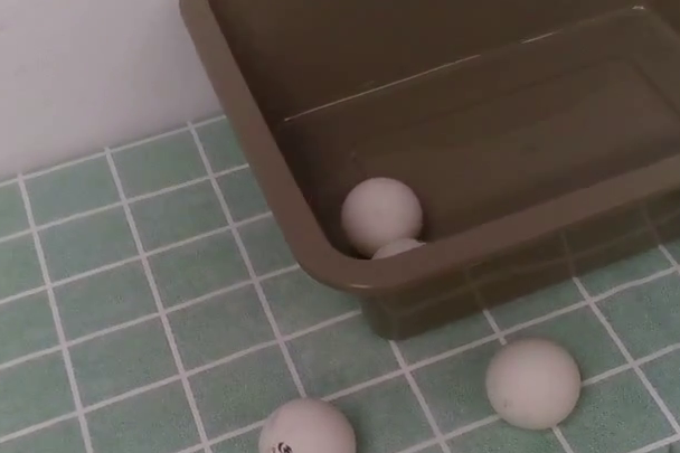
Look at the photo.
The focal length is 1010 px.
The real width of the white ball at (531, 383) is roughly 39 millimeters.
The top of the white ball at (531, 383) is 36 millimeters above the floor.
